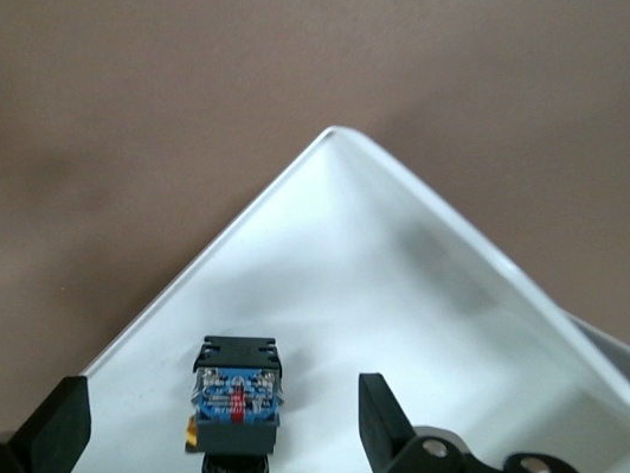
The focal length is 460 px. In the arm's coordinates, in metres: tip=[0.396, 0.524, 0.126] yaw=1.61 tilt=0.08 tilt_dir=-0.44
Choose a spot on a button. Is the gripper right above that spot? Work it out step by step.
Button: pixel (236, 403)
Going straight down, the gripper lands at: (229, 346)
Gap right in the picture ≈ 0.003 m
Gap up in the picture ≈ -0.017 m
Picture right, in the arm's axes = (cos(yaw), sin(yaw)) = (cos(1.61), sin(1.61)) = (-0.039, 0.999)
Picture up, in the arm's axes = (-sin(yaw), cos(yaw)) = (-0.999, -0.039)
Move = gap right × picture right + gap up × picture up = 0.003 × (-0.039, 0.999) + (-0.017) × (-0.999, -0.039) = (0.017, 0.004) m
New position = tip + move = (0.396, 0.524) + (0.017, 0.004) = (0.413, 0.528) m
Distance to move = √(0.017² + 0.004²) = 0.017 m
Lined up (within 0.02 m)? 0.017 < 0.02, so yes
